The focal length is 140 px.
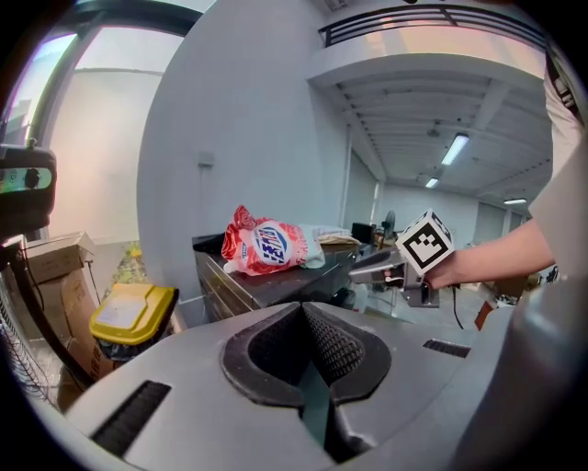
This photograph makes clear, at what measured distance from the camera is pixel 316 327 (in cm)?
8.5

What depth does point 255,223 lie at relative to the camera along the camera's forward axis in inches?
16.75

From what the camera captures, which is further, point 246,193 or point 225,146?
point 246,193

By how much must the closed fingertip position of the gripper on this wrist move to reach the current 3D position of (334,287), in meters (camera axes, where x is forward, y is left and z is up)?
(0.304, -0.110, -0.112)

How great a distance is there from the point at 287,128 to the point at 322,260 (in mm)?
1209

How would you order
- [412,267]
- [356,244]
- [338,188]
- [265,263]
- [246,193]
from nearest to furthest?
[412,267] < [265,263] < [356,244] < [246,193] < [338,188]

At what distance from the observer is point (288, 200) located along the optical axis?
4.096 feet

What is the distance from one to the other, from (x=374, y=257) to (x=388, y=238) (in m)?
4.102

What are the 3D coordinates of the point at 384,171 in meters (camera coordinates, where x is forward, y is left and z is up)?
(3.995, -2.928, 2.131)

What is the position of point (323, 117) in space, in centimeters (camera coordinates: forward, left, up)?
(136.5, -32.0, 141.6)

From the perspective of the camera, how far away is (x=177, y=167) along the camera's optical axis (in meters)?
0.563

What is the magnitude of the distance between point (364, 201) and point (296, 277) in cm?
376.7

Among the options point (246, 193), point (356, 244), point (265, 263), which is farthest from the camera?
point (246, 193)

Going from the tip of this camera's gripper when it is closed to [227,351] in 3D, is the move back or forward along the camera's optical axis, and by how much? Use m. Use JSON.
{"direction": "back", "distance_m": 0.064}

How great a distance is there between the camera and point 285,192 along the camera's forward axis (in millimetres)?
1197

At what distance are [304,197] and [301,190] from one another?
8.1 centimetres

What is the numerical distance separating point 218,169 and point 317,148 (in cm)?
112.0

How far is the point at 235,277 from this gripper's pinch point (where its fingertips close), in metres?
0.212

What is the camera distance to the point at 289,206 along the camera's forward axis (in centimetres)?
127.8

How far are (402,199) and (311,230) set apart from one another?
17.498 feet

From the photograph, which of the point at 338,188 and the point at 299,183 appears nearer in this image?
the point at 299,183

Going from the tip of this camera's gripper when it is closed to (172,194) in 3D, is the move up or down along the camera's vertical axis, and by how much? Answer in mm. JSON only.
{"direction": "up", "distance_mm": 268}

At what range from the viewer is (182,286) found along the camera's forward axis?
68.5 cm

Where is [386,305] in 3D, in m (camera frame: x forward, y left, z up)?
(1.691, -1.292, -1.031)

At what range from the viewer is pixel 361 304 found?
1127 millimetres

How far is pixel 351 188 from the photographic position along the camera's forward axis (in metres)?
2.640

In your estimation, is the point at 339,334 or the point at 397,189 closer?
the point at 339,334
